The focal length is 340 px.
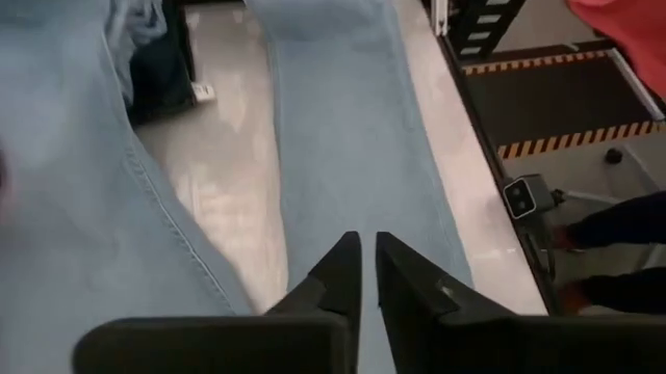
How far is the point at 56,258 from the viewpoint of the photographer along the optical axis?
1.174ft

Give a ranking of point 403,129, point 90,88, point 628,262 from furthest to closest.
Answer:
1. point 628,262
2. point 403,129
3. point 90,88

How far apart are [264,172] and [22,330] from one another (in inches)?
11.64

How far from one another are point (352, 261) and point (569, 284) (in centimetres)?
151.3

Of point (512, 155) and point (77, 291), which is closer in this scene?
point (77, 291)

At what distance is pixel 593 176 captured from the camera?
1.474 m

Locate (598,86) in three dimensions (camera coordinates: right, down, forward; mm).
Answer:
(1307, -516, 1655)

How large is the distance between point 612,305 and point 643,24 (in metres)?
1.534

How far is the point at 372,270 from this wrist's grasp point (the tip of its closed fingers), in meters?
0.288

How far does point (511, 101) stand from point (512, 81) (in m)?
0.124

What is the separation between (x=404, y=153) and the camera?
1.517ft

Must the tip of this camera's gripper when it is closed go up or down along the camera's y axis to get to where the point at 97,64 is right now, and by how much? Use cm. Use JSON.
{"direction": "up", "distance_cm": 14.7}

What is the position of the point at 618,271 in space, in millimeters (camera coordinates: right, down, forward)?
(1118, 322, 1317)

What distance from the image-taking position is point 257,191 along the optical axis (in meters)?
0.423

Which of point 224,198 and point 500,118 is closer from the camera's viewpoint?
point 224,198

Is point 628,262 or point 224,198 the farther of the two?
point 628,262

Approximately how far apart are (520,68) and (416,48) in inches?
55.20

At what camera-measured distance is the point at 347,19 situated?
48.5 cm

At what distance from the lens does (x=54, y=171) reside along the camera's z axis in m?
0.337

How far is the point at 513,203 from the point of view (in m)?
0.432

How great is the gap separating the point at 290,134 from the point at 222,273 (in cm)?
19.6

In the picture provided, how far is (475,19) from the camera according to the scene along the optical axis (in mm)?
668

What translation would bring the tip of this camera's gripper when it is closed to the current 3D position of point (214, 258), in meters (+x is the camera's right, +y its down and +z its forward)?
(-0.146, 0.057, 0.267)

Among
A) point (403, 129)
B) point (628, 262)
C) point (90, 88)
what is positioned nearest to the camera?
point (90, 88)

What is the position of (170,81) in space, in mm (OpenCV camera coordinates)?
(-215, -141, 434)

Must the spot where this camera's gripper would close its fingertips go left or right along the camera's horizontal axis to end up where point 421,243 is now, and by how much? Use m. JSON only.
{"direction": "right", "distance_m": 0.096}

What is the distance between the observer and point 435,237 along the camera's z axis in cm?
42.2
